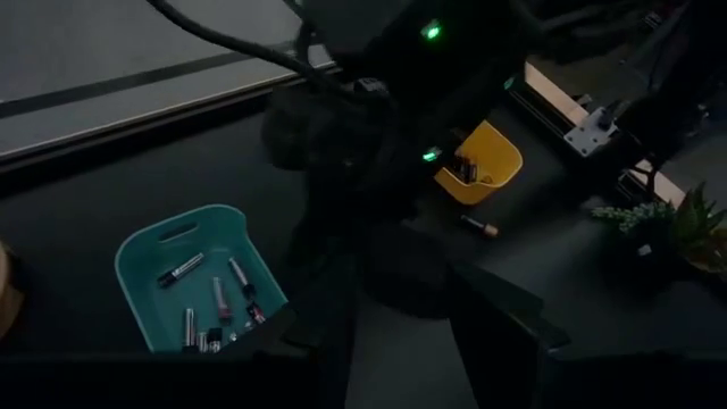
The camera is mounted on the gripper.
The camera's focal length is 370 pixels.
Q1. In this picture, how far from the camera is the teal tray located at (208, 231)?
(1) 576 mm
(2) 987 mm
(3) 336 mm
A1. 3

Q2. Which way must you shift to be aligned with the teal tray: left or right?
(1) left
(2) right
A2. 1

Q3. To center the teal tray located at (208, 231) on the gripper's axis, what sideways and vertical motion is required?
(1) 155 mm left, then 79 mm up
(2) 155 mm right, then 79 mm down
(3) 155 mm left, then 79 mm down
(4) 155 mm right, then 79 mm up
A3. 3

